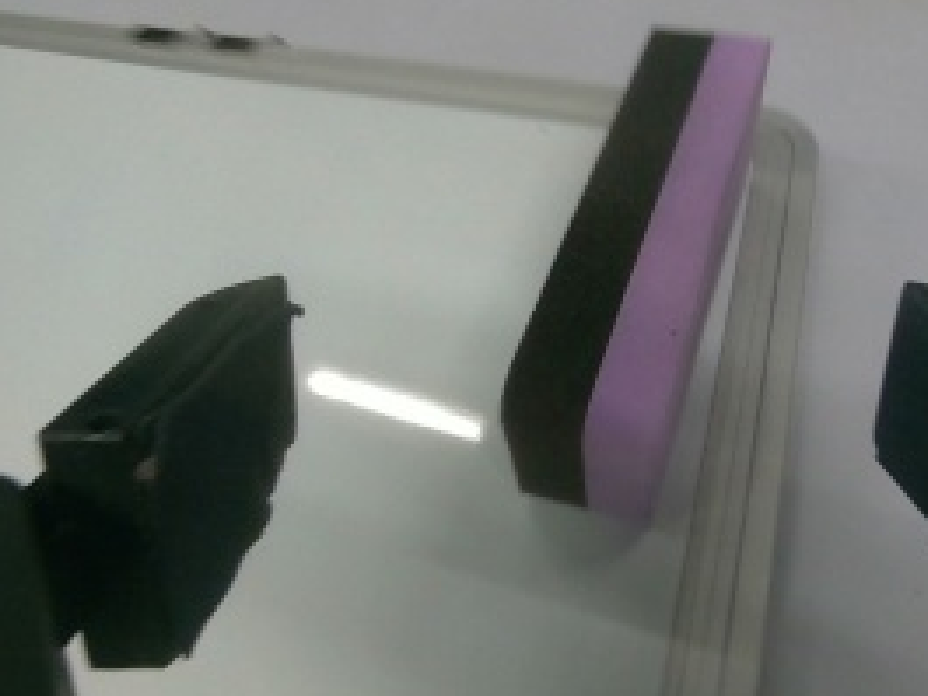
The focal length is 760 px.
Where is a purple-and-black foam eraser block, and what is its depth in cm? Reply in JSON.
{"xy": [607, 351], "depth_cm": 13.4}
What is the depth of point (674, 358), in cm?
13.2
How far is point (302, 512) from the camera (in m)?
0.17
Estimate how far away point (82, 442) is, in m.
0.06
